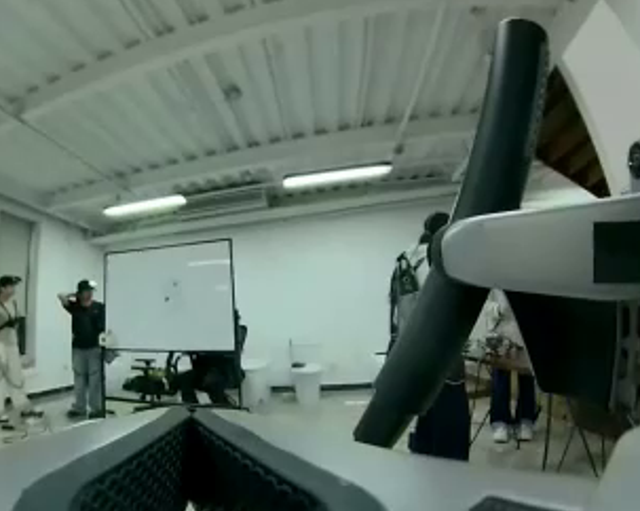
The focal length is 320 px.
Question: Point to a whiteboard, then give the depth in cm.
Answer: <165, 294>, 233 cm

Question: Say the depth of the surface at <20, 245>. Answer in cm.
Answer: 290 cm

